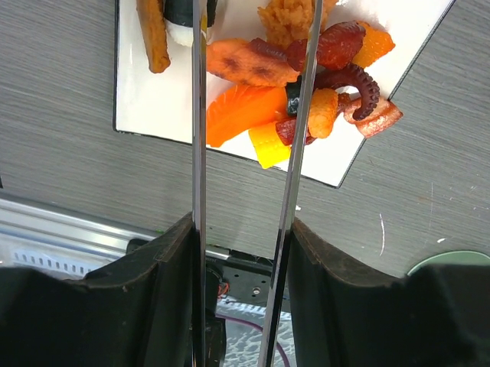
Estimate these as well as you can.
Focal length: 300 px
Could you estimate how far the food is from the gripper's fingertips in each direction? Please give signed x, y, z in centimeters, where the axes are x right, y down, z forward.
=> 1.2, -9.2, 3.9
